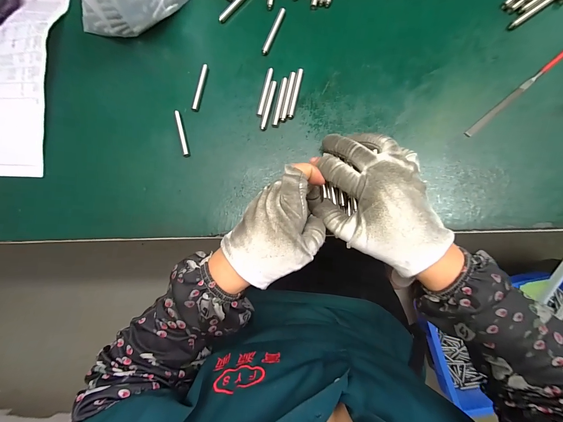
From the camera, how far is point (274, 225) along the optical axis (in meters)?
0.220

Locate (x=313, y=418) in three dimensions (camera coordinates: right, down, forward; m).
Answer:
(0.022, 0.145, 0.181)

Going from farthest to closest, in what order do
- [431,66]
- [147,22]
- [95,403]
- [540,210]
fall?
[147,22] > [431,66] > [540,210] > [95,403]

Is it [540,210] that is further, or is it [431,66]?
[431,66]

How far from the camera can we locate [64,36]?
344mm

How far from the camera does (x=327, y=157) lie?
0.813 ft

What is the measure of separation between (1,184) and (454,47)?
22.31 inches

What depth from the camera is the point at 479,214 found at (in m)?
0.261

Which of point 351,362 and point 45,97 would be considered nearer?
point 351,362

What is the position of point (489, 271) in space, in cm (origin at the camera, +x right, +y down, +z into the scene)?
(17.2, 5.0, 21.4)

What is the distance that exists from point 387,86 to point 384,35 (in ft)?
0.204

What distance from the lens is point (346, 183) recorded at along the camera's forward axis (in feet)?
0.765

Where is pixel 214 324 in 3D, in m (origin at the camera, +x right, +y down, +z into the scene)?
(-0.062, 0.105, 0.240)

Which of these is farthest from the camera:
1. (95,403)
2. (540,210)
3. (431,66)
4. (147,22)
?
(147,22)

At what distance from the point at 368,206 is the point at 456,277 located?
92mm

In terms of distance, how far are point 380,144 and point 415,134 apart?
2.53 inches

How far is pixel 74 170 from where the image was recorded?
35.6 centimetres

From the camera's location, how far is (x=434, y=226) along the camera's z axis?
22.0 cm

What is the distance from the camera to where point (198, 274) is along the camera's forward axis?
0.773 ft

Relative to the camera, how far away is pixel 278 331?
32.8 cm

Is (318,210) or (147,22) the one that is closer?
(318,210)

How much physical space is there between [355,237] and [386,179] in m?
0.057
